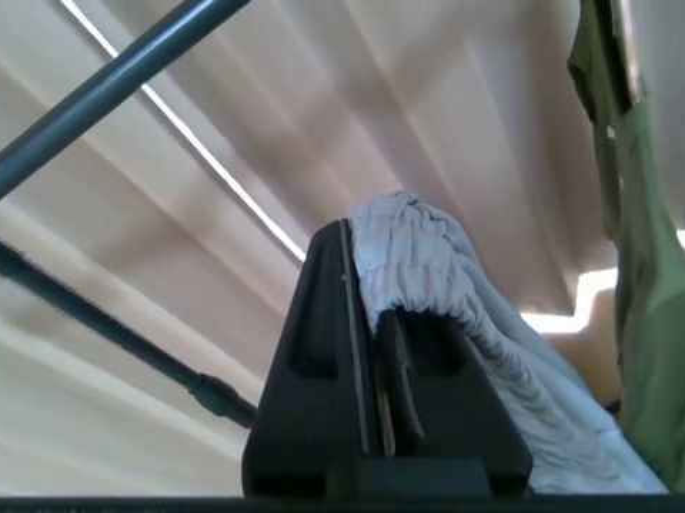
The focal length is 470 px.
Of the surface at column 174, row 156 and the surface at column 280, row 225, the shallower in depth is the surface at column 174, row 156.
Looking at the surface at column 562, row 171 and the surface at column 180, row 80, the one further back is the surface at column 562, row 171.
The distance between the lens and the surface at column 515, row 74 is 63.3 centimetres.
The distance of the surface at column 102, row 37 from the surface at column 174, row 156 is about 14.3 centimetres.
Comparing the surface at column 582, row 298 and the surface at column 102, row 37, the smaller distance from the camera belongs to the surface at column 102, row 37.
The segment joining the surface at column 582, row 298 and the surface at column 280, row 225 has a length of 76.6 centimetres.
